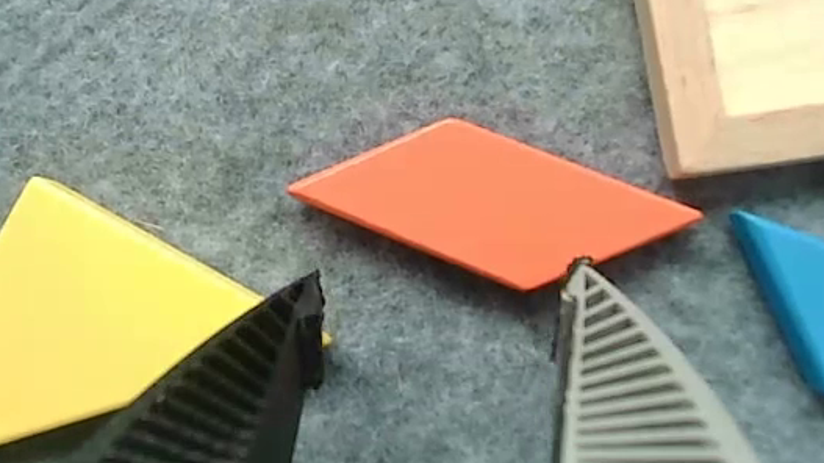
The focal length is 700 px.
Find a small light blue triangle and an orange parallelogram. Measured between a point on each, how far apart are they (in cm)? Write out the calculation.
Small light blue triangle: at (804, 290), depth: about 11.9 cm
Orange parallelogram: at (494, 197), depth: about 12.8 cm
Offset in the image plane: about 5.3 cm
Depth offset = 12.8 - 11.9 = 0.9 cm
Straight-line distance = sqrt(offset in the image plane^2 + depth offset^2) = sqrt(5.3^2 + 0.9^2) = 5.4 cm
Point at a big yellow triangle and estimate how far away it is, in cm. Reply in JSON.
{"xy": [61, 332], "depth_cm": 13.3}
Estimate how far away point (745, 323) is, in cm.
12.8
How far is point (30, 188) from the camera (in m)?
0.138
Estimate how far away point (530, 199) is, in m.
0.127
